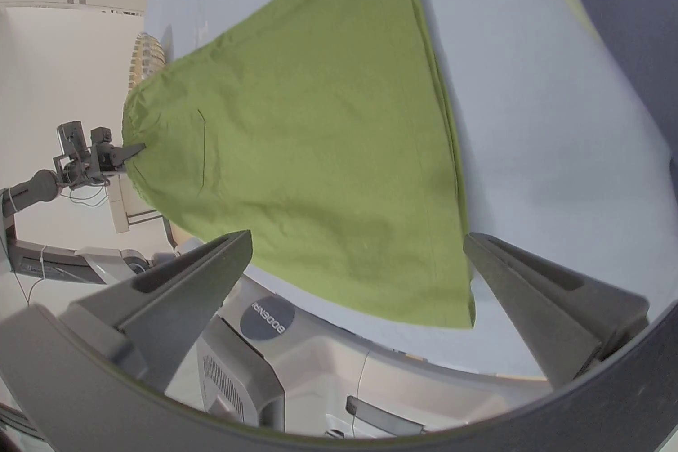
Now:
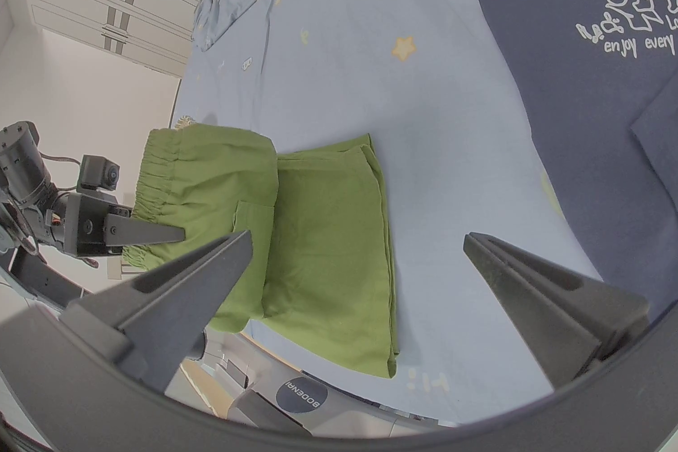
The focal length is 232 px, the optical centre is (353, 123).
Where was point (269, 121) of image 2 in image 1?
[214, 2]
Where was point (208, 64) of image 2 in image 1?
out of view
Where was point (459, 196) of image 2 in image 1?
[431, 10]
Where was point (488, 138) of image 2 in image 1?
out of view
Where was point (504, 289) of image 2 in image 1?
on the gripper
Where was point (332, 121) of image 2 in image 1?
out of view
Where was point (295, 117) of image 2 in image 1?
out of view
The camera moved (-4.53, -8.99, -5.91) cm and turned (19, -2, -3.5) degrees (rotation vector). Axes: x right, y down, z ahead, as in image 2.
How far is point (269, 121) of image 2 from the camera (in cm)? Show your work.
Same point in image 1: (214, 2)
Lens distortion: too large to triangulate
Depth ≈ 43.2 cm
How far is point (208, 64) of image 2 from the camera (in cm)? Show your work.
Same point in image 1: out of view, so can't triangulate
Depth ≈ 84.2 cm
